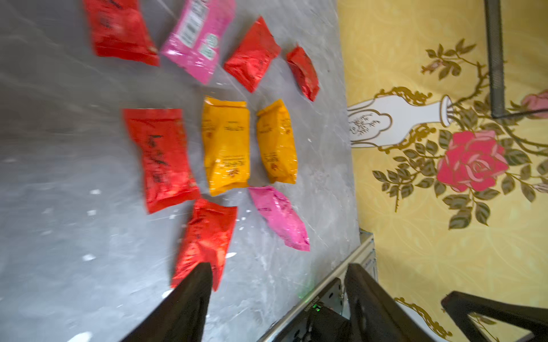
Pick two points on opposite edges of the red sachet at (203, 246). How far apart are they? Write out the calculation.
Actual size ≈ 5.4 cm
Edges: (181, 241), (227, 253)
Size in the image = sqrt((227 - 181)^2 + (253 - 241)^2) = 48 px
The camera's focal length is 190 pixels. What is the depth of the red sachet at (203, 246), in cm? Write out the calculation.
Distance = focal length * actual size / size in the image = 190 * 5.4 / 48 = 21.4 cm
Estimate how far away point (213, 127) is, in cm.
23.3
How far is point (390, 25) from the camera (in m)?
0.486
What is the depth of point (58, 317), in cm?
16.2
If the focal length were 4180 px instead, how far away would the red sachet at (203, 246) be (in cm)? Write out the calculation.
Distance = focal length * actual size / size in the image = 4180 * 5.4 / 48 = 470.2 cm
